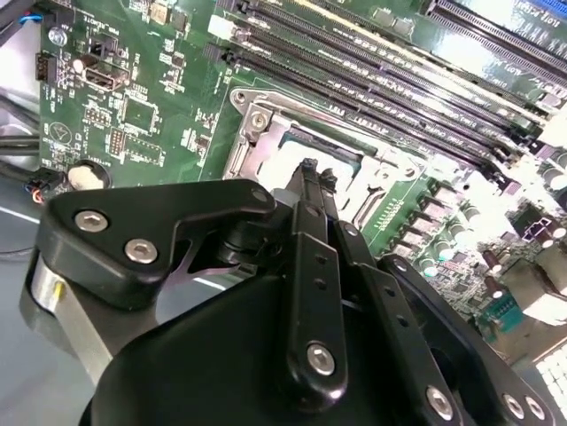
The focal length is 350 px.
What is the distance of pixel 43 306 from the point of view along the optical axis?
7.7 centimetres

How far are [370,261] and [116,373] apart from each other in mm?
80

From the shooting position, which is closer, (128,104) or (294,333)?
(294,333)

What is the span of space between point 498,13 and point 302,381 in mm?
160

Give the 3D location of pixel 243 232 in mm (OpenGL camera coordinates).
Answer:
(-12, -7, -106)

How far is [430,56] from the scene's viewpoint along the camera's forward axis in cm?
15.1

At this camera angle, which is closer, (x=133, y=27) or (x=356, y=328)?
(x=356, y=328)

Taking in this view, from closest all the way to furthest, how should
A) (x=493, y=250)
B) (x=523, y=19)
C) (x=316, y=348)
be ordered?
1. (x=316, y=348)
2. (x=523, y=19)
3. (x=493, y=250)

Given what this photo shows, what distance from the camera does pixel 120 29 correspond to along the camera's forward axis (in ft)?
0.52

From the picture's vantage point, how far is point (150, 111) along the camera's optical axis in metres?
0.18

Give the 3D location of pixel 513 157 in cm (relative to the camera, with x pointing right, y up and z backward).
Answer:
(10.6, 2.5, -16.0)

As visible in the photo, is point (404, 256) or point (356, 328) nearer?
point (356, 328)

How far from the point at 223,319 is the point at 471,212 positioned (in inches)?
6.47

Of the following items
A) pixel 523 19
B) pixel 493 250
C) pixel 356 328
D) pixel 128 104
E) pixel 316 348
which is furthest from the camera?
pixel 493 250

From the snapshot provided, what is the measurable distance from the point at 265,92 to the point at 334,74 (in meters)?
0.03

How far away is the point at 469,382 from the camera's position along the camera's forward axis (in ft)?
0.28

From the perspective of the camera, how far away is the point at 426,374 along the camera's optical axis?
0.07m

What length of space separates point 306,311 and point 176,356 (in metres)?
0.03

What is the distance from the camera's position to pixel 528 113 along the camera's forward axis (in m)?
0.16

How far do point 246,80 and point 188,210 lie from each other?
97 millimetres

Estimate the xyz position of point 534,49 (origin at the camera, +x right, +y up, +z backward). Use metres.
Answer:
(0.101, 0.065, -0.139)

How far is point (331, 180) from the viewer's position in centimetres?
15.5

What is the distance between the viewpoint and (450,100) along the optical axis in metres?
0.16
